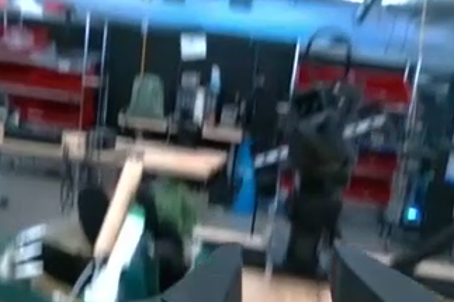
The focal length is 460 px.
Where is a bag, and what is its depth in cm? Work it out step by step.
Location: (148, 93)
Endpoints: (145, 73), (145, 117)
Span in pixels = 117 - 73 = 44 px
Real span: about 43.7 cm
Distance = focal length * real span / span in pixels = 460 * 43.7 / 44 = 456.9 cm
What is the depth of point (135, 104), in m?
4.27
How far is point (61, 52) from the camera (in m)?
4.67
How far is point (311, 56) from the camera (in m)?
4.44
